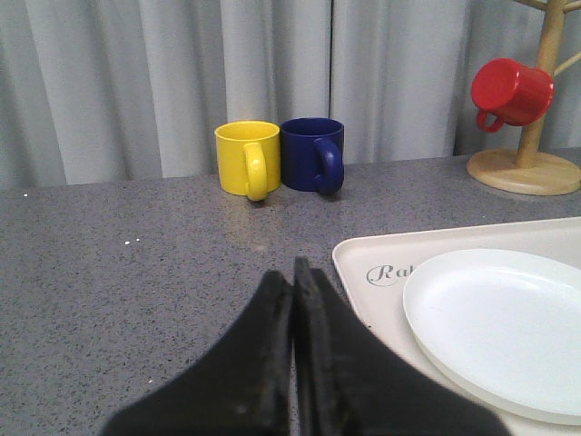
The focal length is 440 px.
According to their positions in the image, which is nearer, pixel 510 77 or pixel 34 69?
pixel 510 77

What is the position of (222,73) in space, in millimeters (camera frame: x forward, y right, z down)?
(646, -99, -180)

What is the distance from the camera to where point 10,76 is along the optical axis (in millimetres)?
627

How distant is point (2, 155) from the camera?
648 millimetres

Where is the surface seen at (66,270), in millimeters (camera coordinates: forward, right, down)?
(458, -229, 74)

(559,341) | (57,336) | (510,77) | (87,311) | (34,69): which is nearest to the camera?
(559,341)

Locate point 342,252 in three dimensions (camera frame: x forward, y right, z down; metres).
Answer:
(0.462, 0.053, 0.057)

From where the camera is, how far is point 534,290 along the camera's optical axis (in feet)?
1.31

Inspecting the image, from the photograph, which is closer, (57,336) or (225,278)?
(57,336)

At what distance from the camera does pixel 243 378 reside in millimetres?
69

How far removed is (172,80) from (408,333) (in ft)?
1.48

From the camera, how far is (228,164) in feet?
1.95

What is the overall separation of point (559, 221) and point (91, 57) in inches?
24.13

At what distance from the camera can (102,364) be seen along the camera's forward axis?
0.34m

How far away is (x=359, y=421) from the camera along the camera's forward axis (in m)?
0.06

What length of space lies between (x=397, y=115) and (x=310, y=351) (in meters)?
0.64

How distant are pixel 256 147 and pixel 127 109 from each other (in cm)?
23.0

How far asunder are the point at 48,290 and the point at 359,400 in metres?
0.44

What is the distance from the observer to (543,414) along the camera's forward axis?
10.93 inches

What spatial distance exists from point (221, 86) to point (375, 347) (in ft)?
2.03

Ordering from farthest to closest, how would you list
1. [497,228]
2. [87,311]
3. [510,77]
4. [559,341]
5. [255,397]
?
1. [510,77]
2. [497,228]
3. [87,311]
4. [559,341]
5. [255,397]

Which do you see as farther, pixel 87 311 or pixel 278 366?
pixel 87 311

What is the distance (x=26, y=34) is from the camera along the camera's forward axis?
59.6 cm
